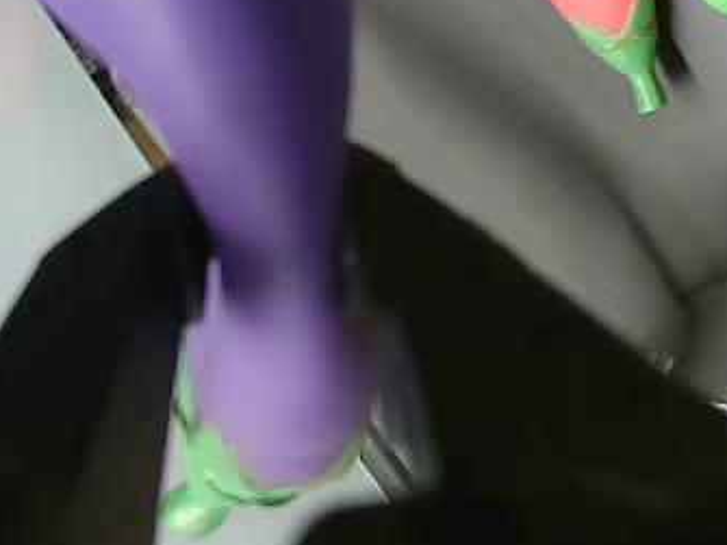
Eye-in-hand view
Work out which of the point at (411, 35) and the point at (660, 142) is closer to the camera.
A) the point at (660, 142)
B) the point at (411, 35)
A
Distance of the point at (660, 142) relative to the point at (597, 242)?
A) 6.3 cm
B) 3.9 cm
A
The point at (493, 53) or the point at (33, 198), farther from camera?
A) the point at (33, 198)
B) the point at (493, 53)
A
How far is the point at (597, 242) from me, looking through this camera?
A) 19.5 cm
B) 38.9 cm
B
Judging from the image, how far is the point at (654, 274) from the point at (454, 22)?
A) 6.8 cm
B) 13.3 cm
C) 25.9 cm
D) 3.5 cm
B
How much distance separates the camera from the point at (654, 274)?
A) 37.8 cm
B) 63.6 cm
A
